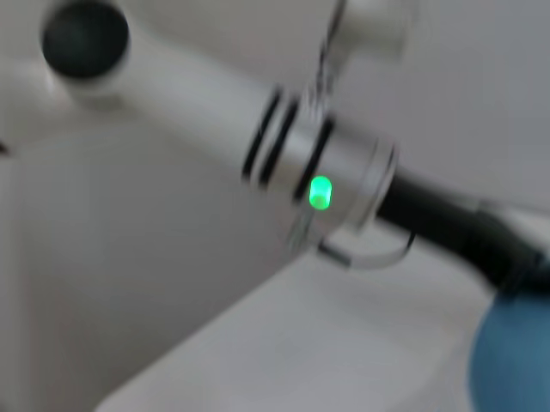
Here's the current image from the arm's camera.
- the spot at (261, 221) distance to camera (cm): 99
- more distant of the spot at (207, 395) / the spot at (51, 373): spot at (51, 373)
- the spot at (149, 384) camera distance (cm): 70
